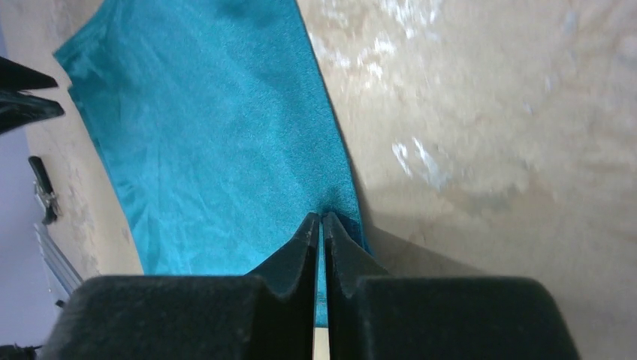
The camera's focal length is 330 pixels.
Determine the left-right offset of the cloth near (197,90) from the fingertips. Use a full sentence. The lateral offset of the cloth near (197,90) from the gripper fingertips is 74mm to the left.
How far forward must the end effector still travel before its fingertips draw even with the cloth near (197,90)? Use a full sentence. In the pointing direction, the distance still to close between the jaws and the cloth near (197,90) is 83mm.
